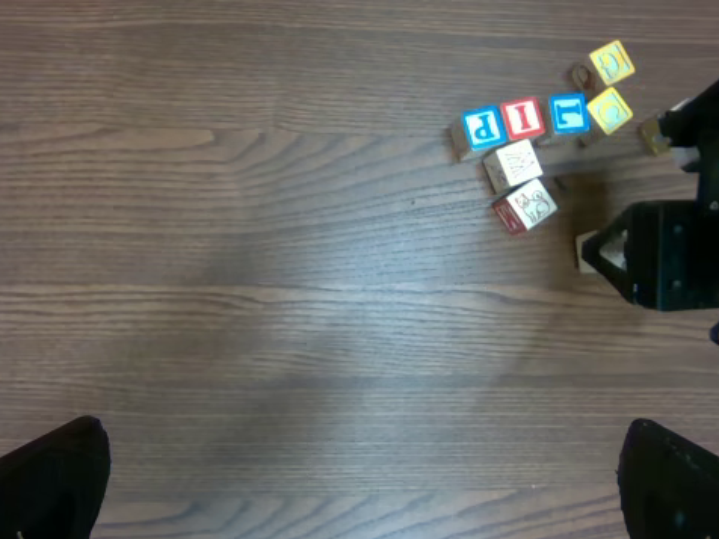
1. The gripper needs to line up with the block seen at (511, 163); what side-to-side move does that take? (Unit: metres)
right: 0.119
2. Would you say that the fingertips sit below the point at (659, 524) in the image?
No
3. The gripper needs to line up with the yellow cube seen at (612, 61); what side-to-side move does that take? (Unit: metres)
right: 0.205
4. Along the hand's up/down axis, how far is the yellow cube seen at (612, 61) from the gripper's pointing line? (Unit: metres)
up: 0.053
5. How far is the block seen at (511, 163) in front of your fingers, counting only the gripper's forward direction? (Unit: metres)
0.305
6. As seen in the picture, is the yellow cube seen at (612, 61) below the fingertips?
No
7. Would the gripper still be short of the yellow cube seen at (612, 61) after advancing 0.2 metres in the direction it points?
Yes
